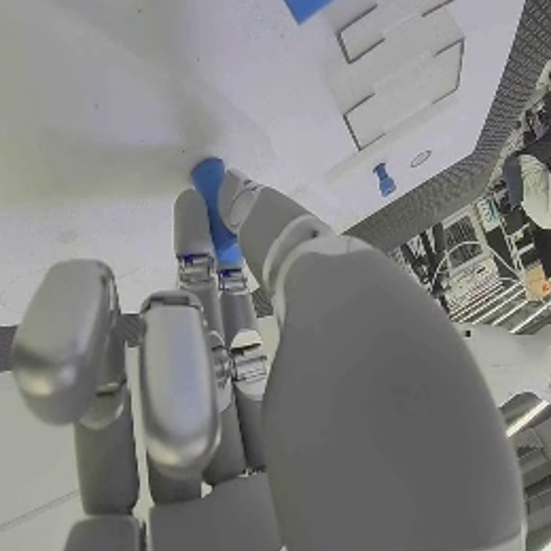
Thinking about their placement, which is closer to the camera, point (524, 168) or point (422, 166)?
point (422, 166)

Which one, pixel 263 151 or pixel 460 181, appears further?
pixel 460 181

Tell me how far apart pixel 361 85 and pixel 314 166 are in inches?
2.40

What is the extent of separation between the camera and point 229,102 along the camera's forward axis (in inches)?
4.65

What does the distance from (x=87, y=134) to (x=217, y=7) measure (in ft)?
0.205

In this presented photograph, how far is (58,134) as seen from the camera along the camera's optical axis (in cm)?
8.9

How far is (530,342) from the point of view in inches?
12.84

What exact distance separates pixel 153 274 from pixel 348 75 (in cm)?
19.0

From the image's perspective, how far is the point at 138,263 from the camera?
0.206 metres

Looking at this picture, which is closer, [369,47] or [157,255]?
[369,47]

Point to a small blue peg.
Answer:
(210,196)

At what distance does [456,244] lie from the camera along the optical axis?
2158 mm

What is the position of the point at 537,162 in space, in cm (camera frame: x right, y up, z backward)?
(154.7, 58.3, -122.7)

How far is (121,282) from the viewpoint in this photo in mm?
215

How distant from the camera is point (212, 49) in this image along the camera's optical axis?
0.093 metres

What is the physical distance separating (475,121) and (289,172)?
7.52 inches

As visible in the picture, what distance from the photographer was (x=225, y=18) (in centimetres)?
8.5

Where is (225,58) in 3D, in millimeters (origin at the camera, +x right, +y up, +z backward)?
(-20, 67, -99)
